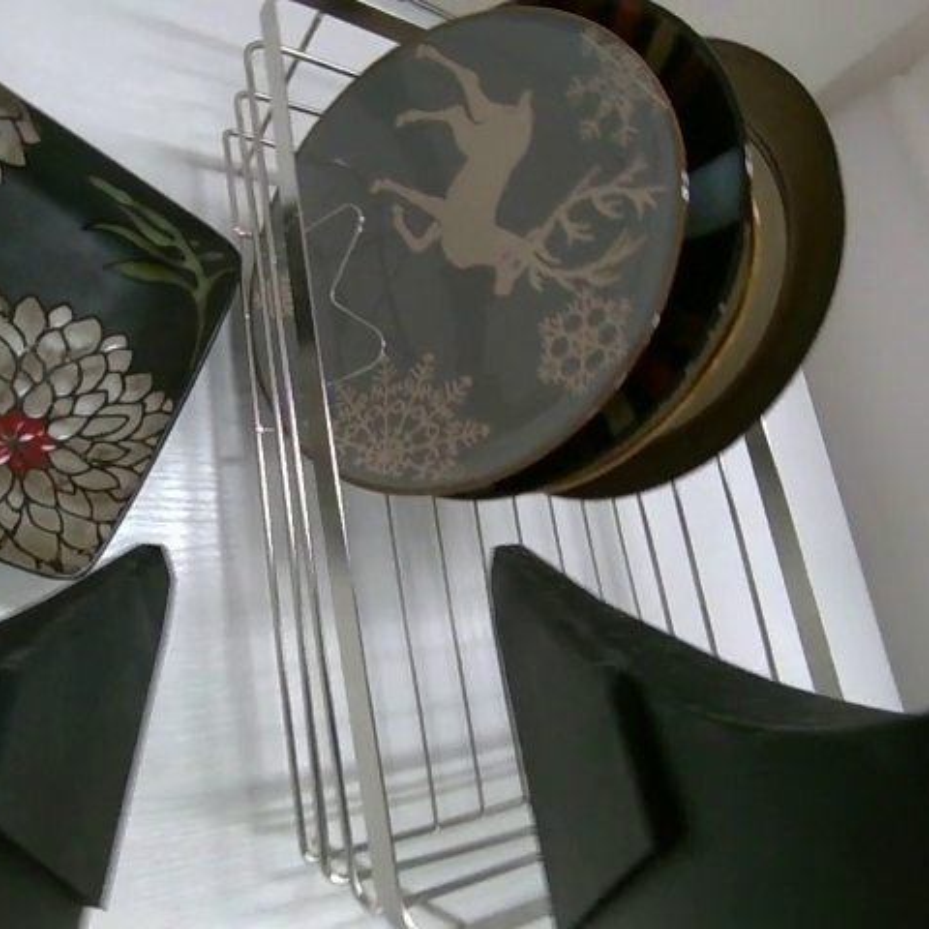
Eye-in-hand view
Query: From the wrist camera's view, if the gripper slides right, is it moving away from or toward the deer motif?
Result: toward
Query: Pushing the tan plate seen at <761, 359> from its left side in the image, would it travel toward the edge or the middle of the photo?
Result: the edge
